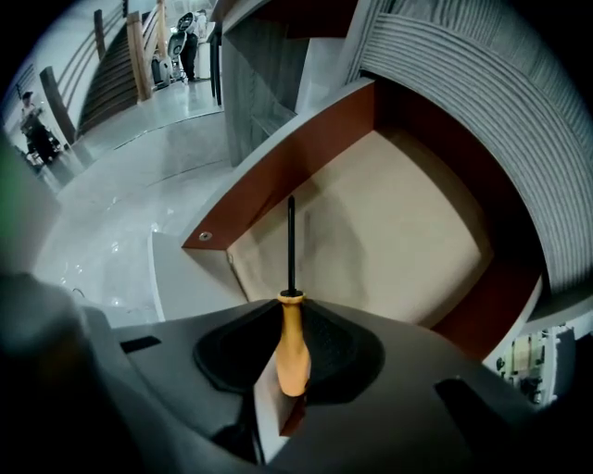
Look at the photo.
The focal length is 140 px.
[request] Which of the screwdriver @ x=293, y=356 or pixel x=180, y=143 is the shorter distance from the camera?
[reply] the screwdriver @ x=293, y=356
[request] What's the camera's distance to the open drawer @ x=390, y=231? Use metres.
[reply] 0.101m
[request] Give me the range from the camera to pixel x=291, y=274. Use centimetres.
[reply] 10.9cm
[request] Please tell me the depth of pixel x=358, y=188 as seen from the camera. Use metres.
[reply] 0.117m
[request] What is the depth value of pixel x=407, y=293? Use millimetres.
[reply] 89mm
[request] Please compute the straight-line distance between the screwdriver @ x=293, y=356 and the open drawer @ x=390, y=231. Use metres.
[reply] 0.134m
